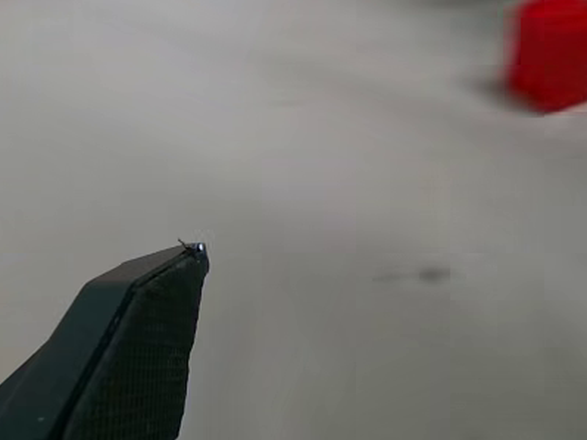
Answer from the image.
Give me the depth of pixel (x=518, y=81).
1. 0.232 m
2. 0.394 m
1. 0.232 m
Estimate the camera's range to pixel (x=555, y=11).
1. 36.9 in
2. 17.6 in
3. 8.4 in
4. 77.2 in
3. 8.4 in
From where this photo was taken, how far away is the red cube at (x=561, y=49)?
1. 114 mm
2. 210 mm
2. 210 mm
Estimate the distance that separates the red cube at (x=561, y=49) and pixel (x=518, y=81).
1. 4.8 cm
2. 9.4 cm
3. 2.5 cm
3. 2.5 cm
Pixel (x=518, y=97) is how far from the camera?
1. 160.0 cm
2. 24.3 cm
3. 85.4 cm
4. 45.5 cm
2. 24.3 cm
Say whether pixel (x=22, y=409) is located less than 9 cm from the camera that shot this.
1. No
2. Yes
2. Yes
